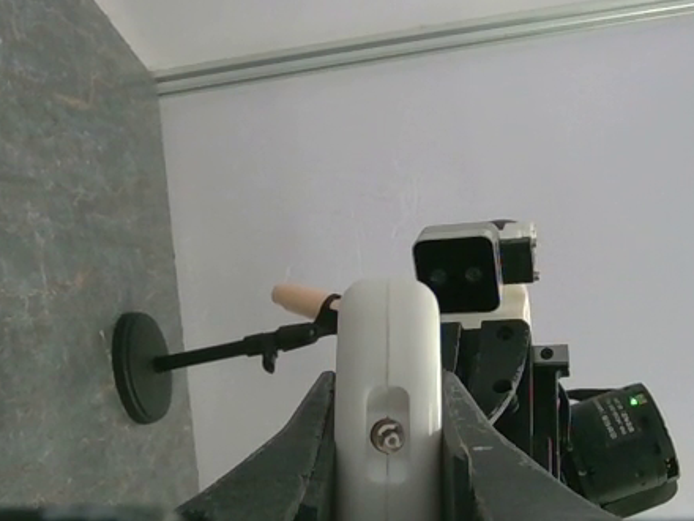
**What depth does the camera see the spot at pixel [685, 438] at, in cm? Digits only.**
82.5

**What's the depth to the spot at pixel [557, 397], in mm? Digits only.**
321

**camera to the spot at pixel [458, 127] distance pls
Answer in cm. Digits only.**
95.4

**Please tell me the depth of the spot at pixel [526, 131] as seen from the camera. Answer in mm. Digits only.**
942

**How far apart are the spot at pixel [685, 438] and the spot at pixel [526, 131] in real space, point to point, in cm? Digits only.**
46.0

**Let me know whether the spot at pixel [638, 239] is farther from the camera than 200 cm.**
Nope

